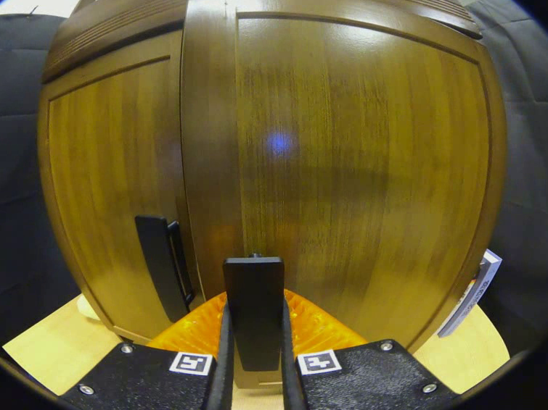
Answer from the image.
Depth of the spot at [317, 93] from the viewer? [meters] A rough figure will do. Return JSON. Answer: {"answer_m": 0.12}
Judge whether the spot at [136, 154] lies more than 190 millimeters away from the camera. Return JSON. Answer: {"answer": false}
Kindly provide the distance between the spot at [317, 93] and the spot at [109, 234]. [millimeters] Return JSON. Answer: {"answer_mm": 216}
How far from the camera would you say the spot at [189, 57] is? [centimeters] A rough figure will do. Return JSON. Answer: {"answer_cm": 11}
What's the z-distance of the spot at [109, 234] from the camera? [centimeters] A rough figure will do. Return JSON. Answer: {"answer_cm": 18}
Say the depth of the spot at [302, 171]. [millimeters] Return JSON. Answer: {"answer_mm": 145}
